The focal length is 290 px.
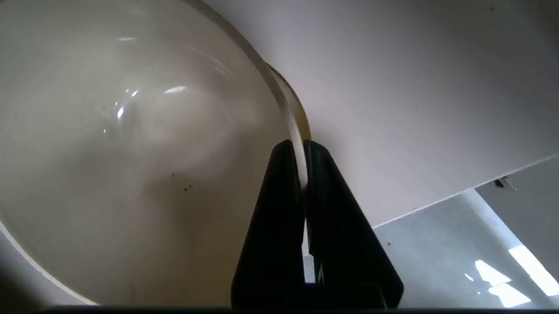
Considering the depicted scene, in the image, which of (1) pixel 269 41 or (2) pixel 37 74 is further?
(1) pixel 269 41

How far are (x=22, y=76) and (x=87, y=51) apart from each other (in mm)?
32

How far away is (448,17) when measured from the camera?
173 millimetres

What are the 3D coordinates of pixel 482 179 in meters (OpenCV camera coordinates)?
(0.118, 0.013, 0.166)

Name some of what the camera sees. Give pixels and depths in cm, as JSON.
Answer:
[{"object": "bowl", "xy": [131, 157], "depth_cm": 17.6}]

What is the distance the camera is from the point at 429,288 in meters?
0.521

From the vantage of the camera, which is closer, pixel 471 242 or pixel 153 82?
pixel 153 82

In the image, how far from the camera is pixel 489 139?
0.540ft

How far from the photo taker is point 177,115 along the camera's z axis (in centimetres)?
17.1

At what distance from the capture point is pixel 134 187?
0.576 feet

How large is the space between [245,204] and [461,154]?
0.426 feet

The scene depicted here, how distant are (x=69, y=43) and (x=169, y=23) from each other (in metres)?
0.053

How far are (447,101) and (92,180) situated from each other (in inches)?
8.58

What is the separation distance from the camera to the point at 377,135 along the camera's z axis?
183mm

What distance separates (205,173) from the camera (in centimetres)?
17.3

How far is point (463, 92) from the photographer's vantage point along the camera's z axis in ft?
0.554

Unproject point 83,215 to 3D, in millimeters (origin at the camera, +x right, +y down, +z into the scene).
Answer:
(-112, 34, 163)

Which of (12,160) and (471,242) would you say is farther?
(471,242)
